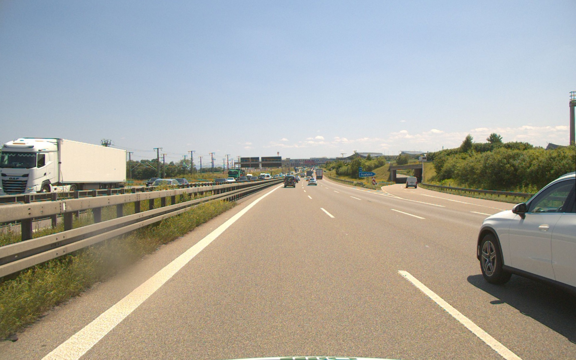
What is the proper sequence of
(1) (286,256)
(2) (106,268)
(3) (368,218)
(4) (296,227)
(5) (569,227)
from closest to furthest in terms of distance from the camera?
(5) (569,227) < (2) (106,268) < (1) (286,256) < (4) (296,227) < (3) (368,218)

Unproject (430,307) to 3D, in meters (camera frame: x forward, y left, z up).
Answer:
(5.92, -1.68, -1.52)

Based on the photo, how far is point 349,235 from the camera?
523 inches

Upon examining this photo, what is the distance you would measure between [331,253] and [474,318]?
4921 mm

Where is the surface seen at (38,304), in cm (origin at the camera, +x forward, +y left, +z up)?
(512, 269, -129)

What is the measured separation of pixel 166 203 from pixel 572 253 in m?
11.5

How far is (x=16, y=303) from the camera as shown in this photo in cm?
475

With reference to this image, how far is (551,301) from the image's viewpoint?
5.98m

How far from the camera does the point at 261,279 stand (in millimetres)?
7442

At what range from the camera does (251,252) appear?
1010 cm

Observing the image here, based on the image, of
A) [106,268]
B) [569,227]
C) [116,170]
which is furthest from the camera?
[116,170]

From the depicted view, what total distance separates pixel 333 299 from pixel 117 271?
11.7 ft

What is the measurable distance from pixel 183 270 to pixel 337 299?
10.1ft

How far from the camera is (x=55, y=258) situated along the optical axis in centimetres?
648

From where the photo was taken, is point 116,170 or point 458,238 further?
point 116,170

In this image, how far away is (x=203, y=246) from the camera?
10.9 m

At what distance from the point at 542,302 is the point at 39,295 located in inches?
231

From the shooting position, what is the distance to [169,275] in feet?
24.8

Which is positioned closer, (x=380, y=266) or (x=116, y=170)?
(x=380, y=266)

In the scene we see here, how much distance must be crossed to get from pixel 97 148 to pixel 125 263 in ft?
114

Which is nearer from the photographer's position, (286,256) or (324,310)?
(324,310)

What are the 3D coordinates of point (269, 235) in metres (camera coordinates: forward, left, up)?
(13.10, 0.64, -1.52)

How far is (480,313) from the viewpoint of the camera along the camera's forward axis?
576cm
